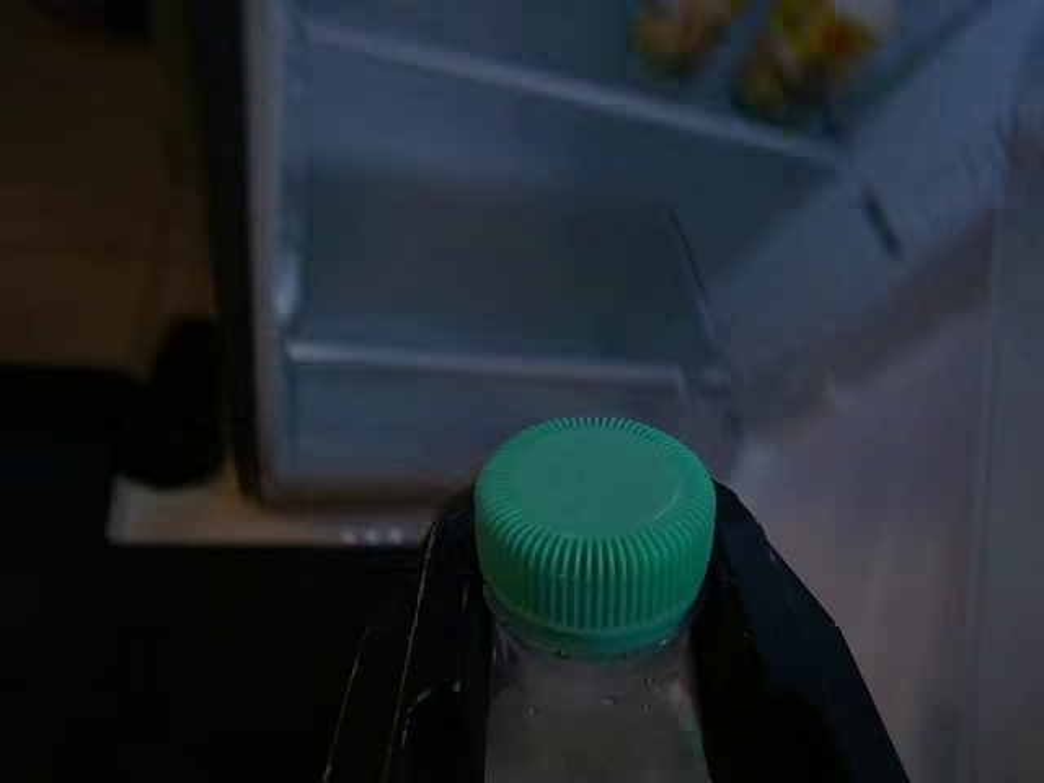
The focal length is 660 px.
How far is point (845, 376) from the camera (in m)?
0.495
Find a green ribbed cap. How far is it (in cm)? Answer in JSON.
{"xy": [592, 506], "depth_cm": 7.2}
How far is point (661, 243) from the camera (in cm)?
64.2
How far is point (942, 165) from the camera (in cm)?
42.1
